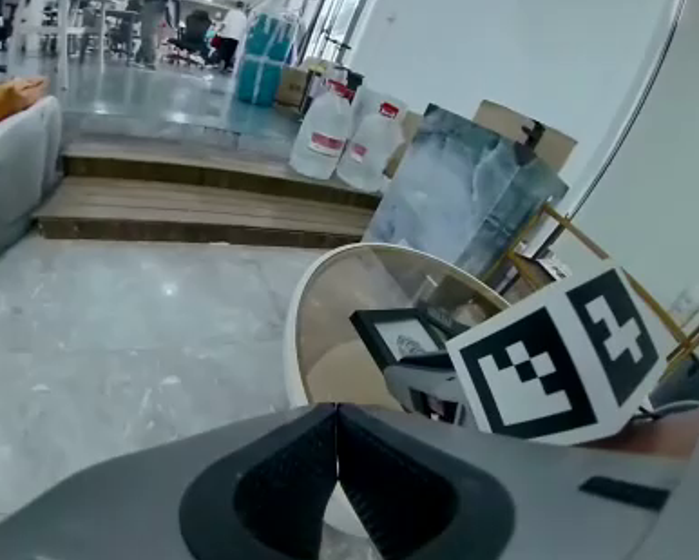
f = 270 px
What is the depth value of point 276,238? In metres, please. Maybe 1.169 metres.
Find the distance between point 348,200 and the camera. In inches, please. It's 63.7 inches away.
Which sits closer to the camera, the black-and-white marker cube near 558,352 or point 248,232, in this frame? The black-and-white marker cube near 558,352 is nearer.
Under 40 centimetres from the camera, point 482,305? No
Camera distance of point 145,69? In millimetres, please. Around 2280 millimetres.
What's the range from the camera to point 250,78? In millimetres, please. Point 250,78 sits about 2176 millimetres away.
